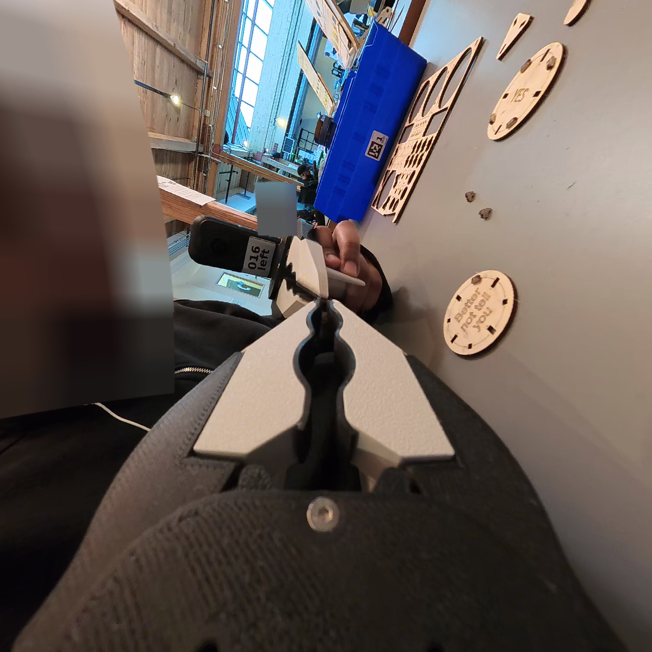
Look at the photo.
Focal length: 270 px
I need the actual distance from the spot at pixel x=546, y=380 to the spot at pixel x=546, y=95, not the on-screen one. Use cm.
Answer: ~17.5 cm
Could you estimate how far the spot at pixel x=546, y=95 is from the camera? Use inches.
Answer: ~6.5 in
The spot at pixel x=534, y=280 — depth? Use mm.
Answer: ~136 mm
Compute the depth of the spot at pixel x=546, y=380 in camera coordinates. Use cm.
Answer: ~11.6 cm
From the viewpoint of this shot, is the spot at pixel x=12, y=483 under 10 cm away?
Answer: no
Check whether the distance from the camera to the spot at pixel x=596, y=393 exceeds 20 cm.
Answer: no
